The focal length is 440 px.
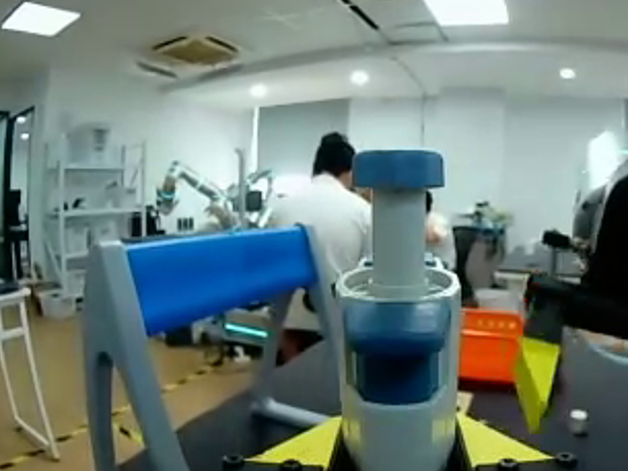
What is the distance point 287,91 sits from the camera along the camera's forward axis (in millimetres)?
5587

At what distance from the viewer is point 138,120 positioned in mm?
5011

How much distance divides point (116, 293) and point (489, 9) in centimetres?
347.8

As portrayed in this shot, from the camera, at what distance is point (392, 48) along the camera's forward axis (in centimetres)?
398.4

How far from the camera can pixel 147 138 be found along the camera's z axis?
5158 mm

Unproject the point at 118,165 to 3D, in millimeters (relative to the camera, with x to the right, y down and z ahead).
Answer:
(-2280, -809, 4658)

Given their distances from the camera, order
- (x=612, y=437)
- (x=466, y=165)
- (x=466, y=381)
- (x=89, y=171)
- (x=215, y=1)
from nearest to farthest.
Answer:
(x=612, y=437), (x=466, y=381), (x=215, y=1), (x=89, y=171), (x=466, y=165)

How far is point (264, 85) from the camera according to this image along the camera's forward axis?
17.211ft

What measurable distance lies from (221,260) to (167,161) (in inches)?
216.06

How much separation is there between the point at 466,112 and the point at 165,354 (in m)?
4.451

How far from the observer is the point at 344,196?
1.885m

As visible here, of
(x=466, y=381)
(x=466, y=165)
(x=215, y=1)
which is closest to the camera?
(x=466, y=381)

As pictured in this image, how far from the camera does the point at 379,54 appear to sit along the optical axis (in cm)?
405.0

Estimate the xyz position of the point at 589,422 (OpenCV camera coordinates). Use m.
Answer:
(0.378, 0.266, 0.484)

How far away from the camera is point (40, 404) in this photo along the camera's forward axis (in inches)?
58.17

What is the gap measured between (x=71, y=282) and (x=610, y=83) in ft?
20.300

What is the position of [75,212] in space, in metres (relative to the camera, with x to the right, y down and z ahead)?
(-2.490, -0.256, 4.044)

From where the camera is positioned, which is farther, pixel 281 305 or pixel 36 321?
pixel 36 321

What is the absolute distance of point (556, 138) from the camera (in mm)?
4726

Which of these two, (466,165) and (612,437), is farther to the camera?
(466,165)

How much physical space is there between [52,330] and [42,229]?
1408 mm

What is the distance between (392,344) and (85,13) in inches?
153.86

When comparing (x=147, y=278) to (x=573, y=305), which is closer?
(x=573, y=305)
